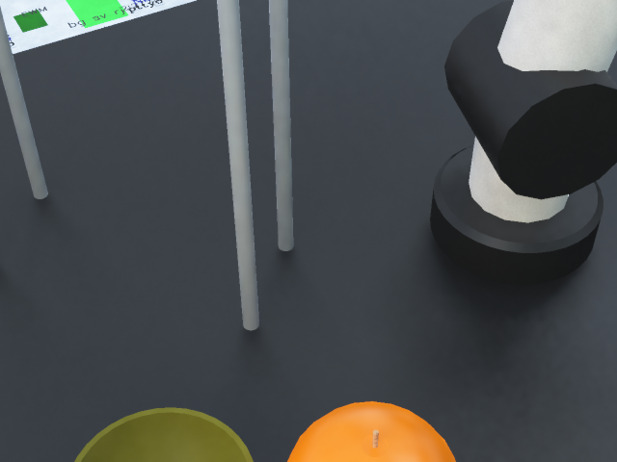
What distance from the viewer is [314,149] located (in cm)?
70.1

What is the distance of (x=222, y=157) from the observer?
27.39 inches

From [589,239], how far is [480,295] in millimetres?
73

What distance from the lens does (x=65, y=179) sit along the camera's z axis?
680mm

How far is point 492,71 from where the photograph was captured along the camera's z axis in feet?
1.794

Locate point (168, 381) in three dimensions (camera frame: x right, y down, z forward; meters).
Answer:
(-0.078, 0.084, 0.558)

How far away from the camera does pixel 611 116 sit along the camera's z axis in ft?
1.753

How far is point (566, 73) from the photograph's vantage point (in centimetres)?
52.1

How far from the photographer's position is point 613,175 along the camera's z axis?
67.9 cm

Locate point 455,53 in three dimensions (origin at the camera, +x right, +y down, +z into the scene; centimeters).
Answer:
(8.4, -10.2, 57.9)

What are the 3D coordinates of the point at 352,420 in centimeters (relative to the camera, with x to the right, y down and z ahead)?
(2.0, 8.5, 45.1)

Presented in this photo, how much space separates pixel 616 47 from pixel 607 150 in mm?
57

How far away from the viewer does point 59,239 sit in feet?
2.097

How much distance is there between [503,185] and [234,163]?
0.173m

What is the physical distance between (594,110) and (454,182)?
0.383 ft

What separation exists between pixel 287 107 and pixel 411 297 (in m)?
0.139

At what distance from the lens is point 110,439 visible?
19.62 inches

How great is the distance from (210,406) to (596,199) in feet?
0.862
